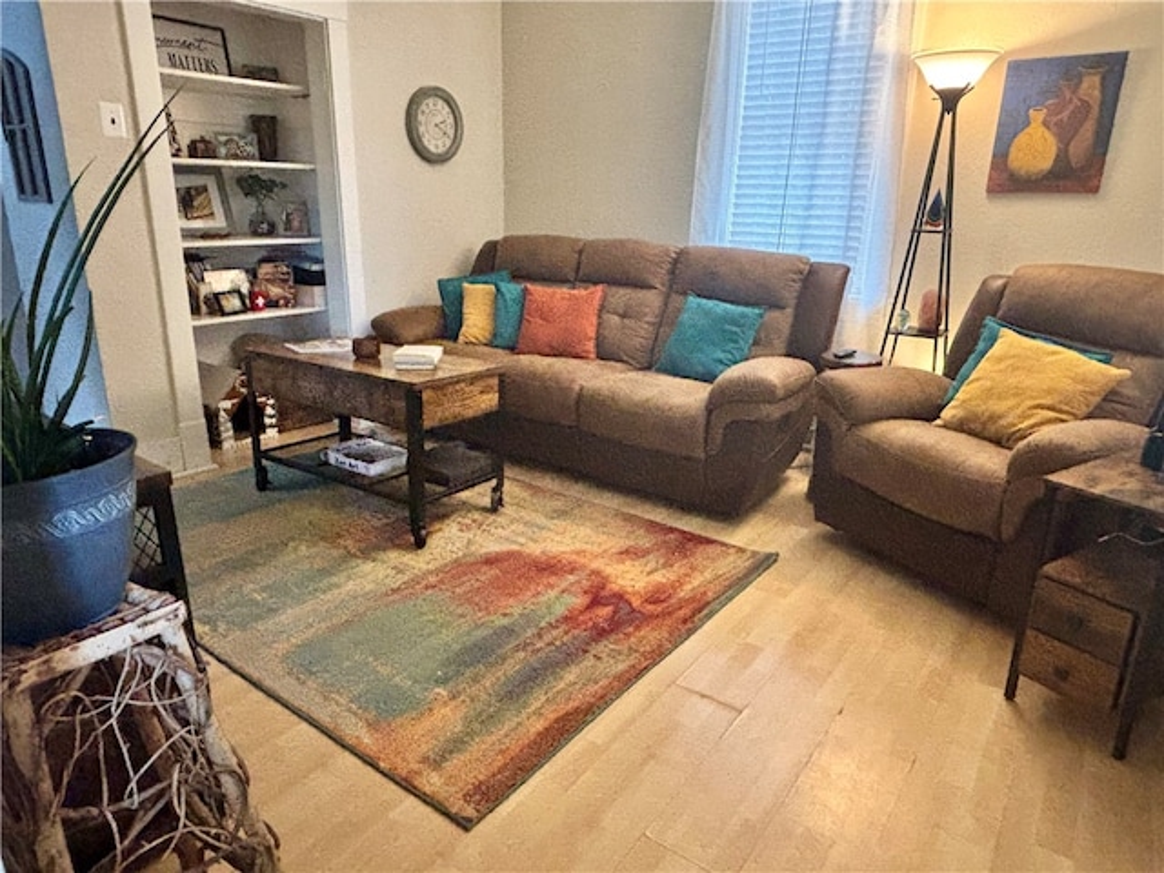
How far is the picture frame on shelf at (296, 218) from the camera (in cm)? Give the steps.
Endpoints: (296, 200), (296, 237)
Actual size ≈ 18.9 cm
Size in pixels = 237 − 200 = 37 px
Focal length ≈ 750 px
Distance from the camera = focal length × actual size ÷ size in pixels = 750 × 18.9 ÷ 37 = 383.1 cm
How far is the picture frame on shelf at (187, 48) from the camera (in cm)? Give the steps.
Endpoints: (155, 40), (228, 50)
Actual size ≈ 33.7 cm
Size in pixels = √((228 − 155)² + (50 − 40)²) = 74 px
Distance from the camera = focal length × actual size ÷ size in pixels = 750 × 33.7 ÷ 74 = 341.6 cm
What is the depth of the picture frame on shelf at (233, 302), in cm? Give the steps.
Endpoints: (214, 302), (248, 302)
Actual size ≈ 15.8 cm
Size in pixels = 248 − 214 = 34 px
Distance from the camera = focal length × actual size ÷ size in pixels = 750 × 15.8 ÷ 34 = 348.5 cm
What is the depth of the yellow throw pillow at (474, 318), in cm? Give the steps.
Endpoints: (480, 283), (474, 345)
Actual size ≈ 31.2 cm
Size in pixels = √((480 − 474)² + (345 − 283)²) = 62 px
Distance from the camera = focal length × actual size ÷ size in pixels = 750 × 31.2 ÷ 62 = 377.4 cm
